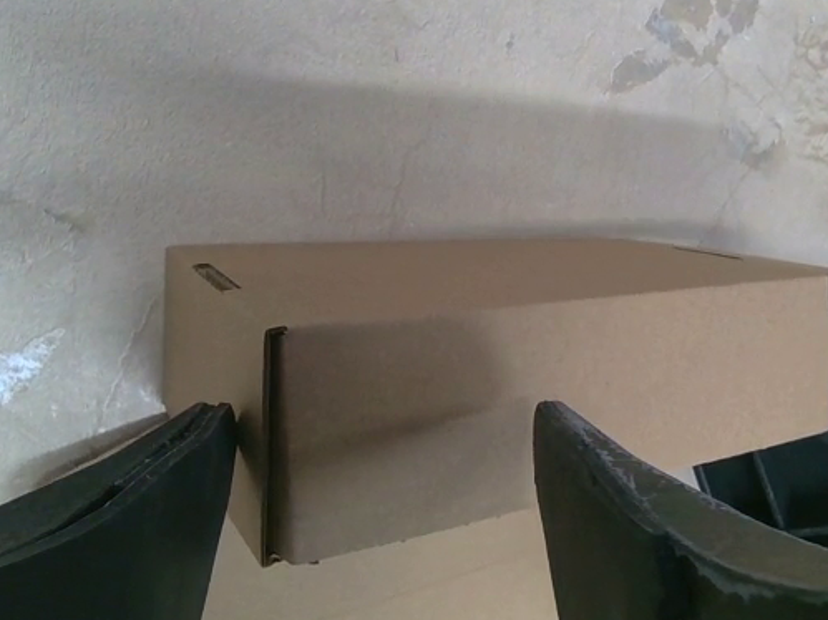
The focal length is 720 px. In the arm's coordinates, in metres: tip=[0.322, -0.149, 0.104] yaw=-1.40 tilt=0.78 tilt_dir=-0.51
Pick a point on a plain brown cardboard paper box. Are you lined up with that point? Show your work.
Plain brown cardboard paper box: at (385, 352)
Spot straight below the gripper: (381, 417)
Offset right in the image: about 0.000 m
Offset up in the image: about 0.015 m
Image right, in the arm's axes = (cos(yaw), sin(yaw)) = (cos(-1.40), sin(-1.40)) = (0.170, -0.985)
Image up, in the arm's axes = (-sin(yaw), cos(yaw)) = (0.985, 0.170)
Move = offset right * image right + offset up * image up = 0.000 * (0.170, -0.985) + 0.015 * (0.985, 0.170) = (0.015, 0.003) m
Target = tip + move = (0.322, -0.149) + (0.015, 0.003) = (0.337, -0.146) m
Distance to move = sqrt(0.015^2 + 0.003^2) = 0.015 m
Lined up (within 0.02 m)? 0.015 < 0.02, so yes
